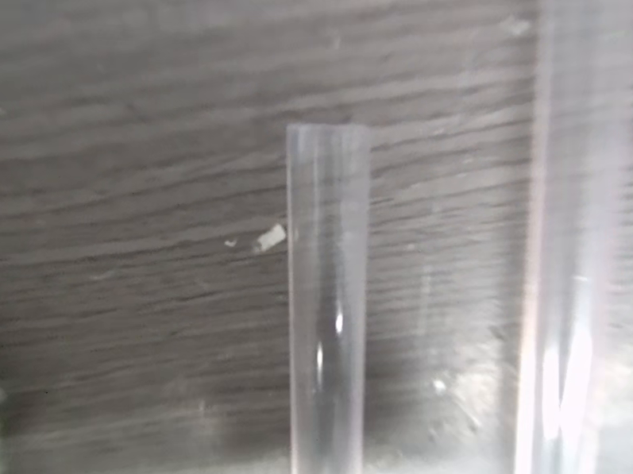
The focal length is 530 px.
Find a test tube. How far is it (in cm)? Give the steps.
Pixel: (328, 152)
Edges: (291, 423), (362, 423)
Size in the image = 362 − 291 = 71 px
Real size ≈ 1.5 cm
Distance from the camera = focal length × real size ÷ size in the image = 530 × 1.5 ÷ 71 = 11.2 cm
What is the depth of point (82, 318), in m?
0.111
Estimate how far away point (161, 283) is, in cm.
11.0
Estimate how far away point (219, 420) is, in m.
0.115
